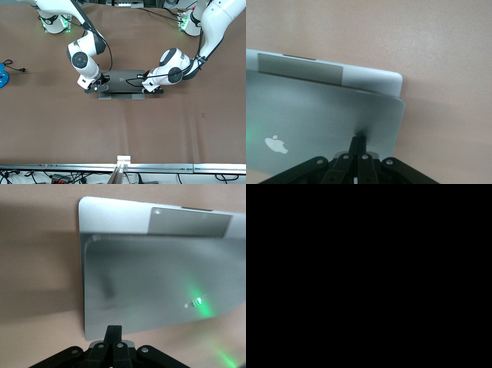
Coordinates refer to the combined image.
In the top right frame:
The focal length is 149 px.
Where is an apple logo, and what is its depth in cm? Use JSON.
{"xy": [276, 144], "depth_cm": 22.0}
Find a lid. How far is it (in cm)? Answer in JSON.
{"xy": [323, 118], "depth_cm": 19.3}
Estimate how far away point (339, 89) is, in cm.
17.8
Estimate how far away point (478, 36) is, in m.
0.187
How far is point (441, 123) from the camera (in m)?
0.214
